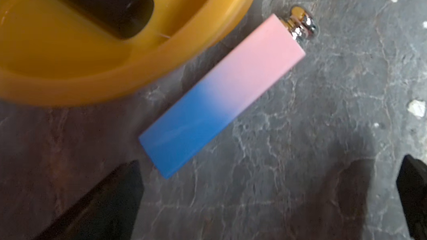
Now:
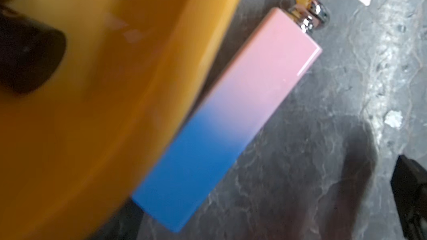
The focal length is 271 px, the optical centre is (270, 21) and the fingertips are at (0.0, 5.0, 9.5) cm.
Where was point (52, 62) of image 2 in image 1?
[144, 18]
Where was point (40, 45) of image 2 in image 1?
[138, 4]
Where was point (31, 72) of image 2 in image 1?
[130, 23]
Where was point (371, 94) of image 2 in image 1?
[395, 82]
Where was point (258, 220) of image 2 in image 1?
[284, 180]
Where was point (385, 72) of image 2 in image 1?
[410, 63]
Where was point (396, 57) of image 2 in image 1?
[421, 51]
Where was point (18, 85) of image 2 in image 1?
[122, 31]
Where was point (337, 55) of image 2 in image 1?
[365, 42]
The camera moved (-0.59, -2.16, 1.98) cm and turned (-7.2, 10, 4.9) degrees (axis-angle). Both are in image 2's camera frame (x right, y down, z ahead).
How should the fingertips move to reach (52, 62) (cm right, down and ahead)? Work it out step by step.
Match in image 1: (144, 18)
Lens distortion: small
Corrected for the turn = (144, 18) rotated by (7.2, -10, -4.9) degrees = (78, -4)
Shift in y = -4 − 62 = -66 px
Pixels from centre = -4 − 21 = -25 px
Depth = (focal length × move down − pixels from centre × move ahead) ÷ shift = (271 × (-2.16) − (-25) × 1.98) ÷ (-66) = (-585.36 − (-49.5)) ÷ (-66) = -535.86 ÷ (-66) = 8.1 cm
Right of the camera = (x − centre x) × depth ÷ focal length = (52 − 270) × 8.1 ÷ 271 = -6.5 cm
Down from the camera = (y − centre y) × depth ÷ focal length = (62 − 21) × 8.1 ÷ 271 = 1.2 cm
Offset = (right, down, depth) − fingertips = (-6.5, 1.2, 8.1) − (0.0, 5.0, 9.5) = (-6.5, -3.8, -1.4) cm
Between the fingers? no
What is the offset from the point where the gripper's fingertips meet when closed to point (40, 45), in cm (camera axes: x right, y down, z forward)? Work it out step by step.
Match in image 1: (138, 4)
Lens distortion: small
Corrected for the turn = (138, 4) rotated by (7.2, -10, -4.9) degrees = (68, -19)
Shift in y = -19 − 45 = -64 px
Pixels from centre = -19 − 21 = -40 px
Depth = (focal length × move down − pixels from centre × move ahead) ÷ shift = (271 × (-2.16) − (-40) × 1.98) ÷ (-64) = (-585.36 − (-79.2)) ÷ (-64) = -506.16 ÷ (-64) = 7.9 cm
Right of the camera = (x − centre x) × depth ÷ focal length = (40 − 270) × 7.9 ÷ 271 = -6.7 cm
Down from the camera = (y − centre y) × depth ÷ focal length = (45 − 21) × 7.9 ÷ 271 = 0.7 cm
Offset = (right, down, depth) − fingertips = (-6.7, 0.7, 7.9) − (0.0, 5.0, 9.5) = (-6.7, -4.3, -1.6) cm
Between the fingers? no
